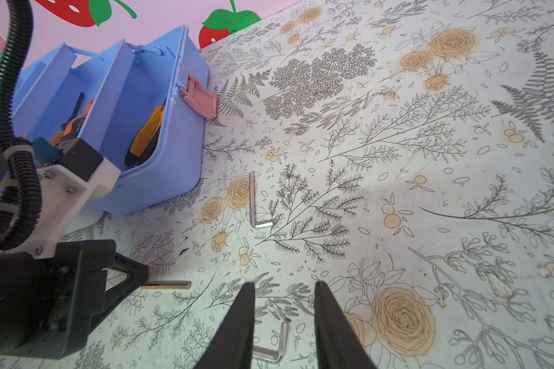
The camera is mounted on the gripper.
Input: how much sideways and how much vertical for the gripper to target the pink latch
I need it in inches.
Output: Left by 4.6 inches, up by 1.0 inches
Input: In the direction the fingers point, how far is the pink latch ahead of the jaws in inches?
Output: 10.7 inches
